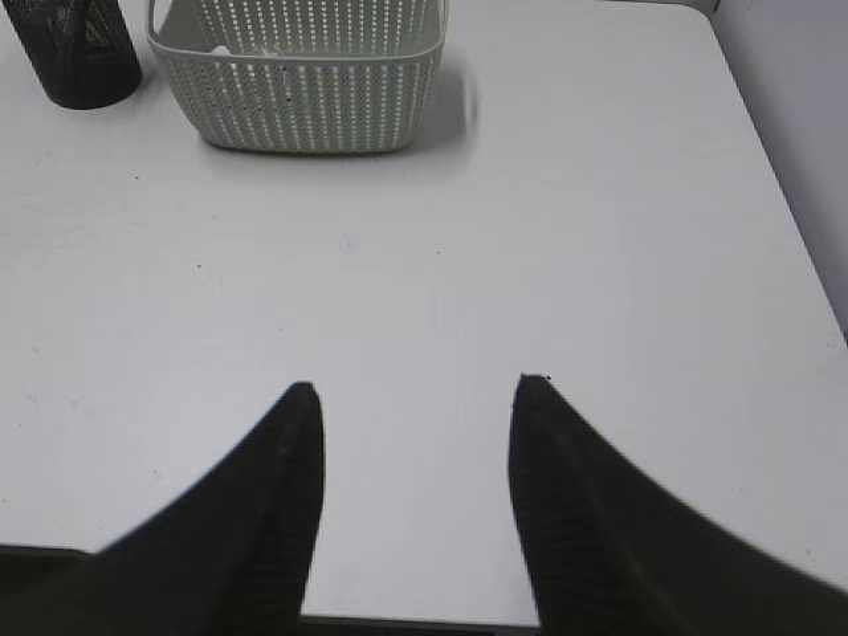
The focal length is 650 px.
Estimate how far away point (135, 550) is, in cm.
6.9
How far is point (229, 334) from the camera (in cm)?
39.7
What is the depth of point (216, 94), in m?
0.446
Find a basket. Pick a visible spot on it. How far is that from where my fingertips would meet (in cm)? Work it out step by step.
Where the fingertips would meet: at (420, 430), depth: about 12.1 cm
Basket: at (269, 76), depth: about 43.1 cm
Ahead = object depth - fingertip depth = 43.1 - 12.1 = 31.0 cm
Right of the fingertips: about -10.2 cm
Down from the fingertips: about -16.9 cm
Total distance = sqrt(ahead^2 + right^2 + down^2) = sqrt(31.0^2 + (-10.2)^2 + (-16.9)^2) = 36.8 cm
